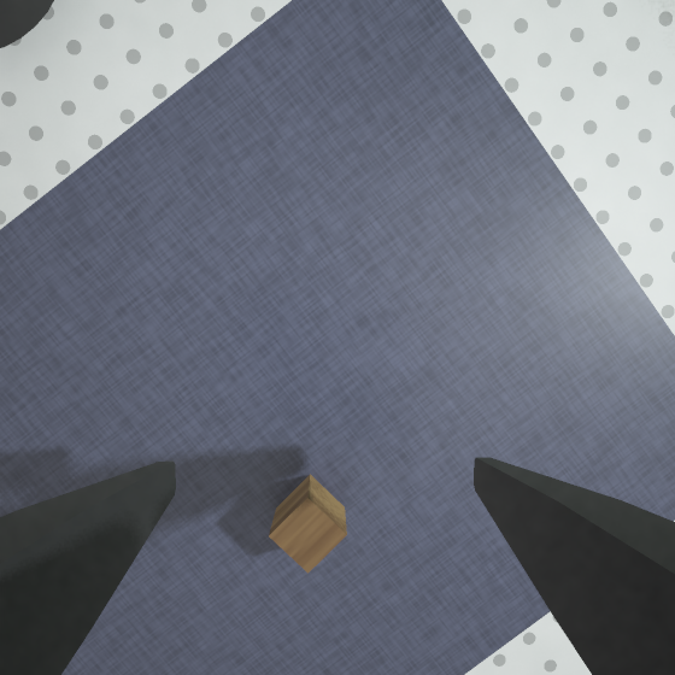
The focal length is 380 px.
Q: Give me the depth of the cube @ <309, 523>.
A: 15.3 centimetres
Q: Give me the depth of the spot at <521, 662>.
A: 18.3 centimetres
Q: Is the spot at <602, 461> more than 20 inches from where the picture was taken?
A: no
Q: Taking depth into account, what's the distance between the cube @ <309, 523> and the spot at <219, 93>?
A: 18.3 centimetres
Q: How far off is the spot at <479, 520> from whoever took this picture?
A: 17.8 centimetres
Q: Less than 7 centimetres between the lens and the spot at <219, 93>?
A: no
